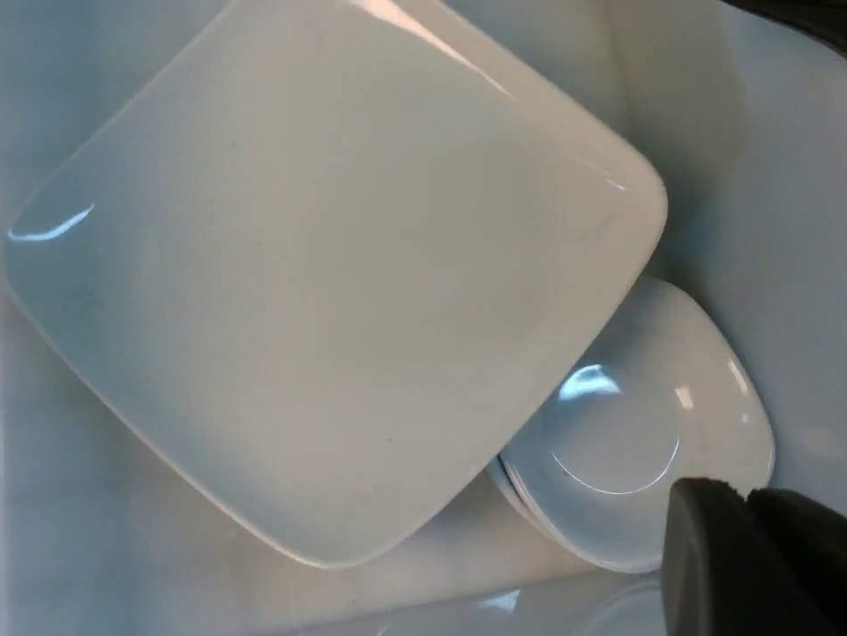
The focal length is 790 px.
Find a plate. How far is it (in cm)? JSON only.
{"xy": [318, 264], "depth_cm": 39.8}
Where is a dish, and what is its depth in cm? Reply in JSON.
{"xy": [634, 442], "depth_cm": 40.0}
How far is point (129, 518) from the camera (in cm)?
35.1
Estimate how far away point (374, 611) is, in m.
0.361
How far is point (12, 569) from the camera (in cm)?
33.7
